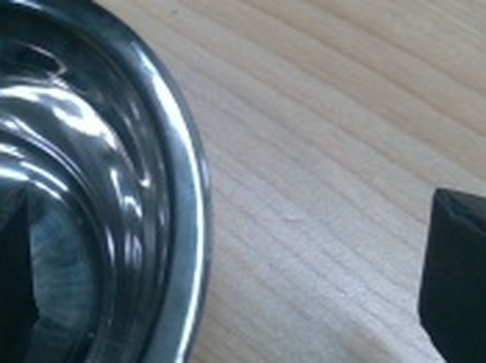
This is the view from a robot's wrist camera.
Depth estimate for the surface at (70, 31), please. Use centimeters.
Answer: Roughly 13 cm from the viewpoint.
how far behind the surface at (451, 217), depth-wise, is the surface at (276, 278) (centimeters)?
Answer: by 5 cm
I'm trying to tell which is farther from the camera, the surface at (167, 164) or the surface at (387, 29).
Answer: The surface at (387, 29) is further.
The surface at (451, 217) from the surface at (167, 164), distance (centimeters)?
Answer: Approximately 5 cm.
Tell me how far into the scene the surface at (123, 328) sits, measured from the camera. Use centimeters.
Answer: Depth: 13 cm.
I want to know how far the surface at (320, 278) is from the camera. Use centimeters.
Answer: Roughly 15 cm.
